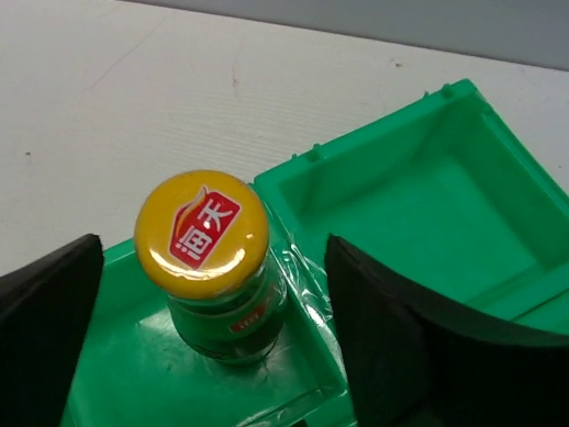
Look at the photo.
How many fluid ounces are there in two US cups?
Two US cups contain 16 US fluid ounces.
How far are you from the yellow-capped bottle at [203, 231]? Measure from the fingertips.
around 4.8cm
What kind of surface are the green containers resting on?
They are resting on a whitish, slightly marked flat surface.
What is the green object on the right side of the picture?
An empty plastic bin
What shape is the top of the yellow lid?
Round
